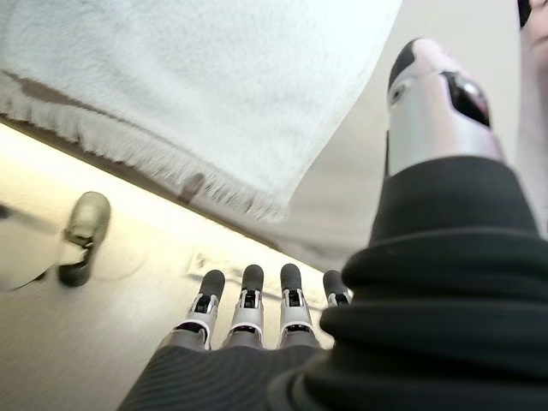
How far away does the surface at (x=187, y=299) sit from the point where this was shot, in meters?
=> about 0.52 m
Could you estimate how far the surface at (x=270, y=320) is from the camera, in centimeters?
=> about 56 cm
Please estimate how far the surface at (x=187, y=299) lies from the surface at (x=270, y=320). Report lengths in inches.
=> about 7 in
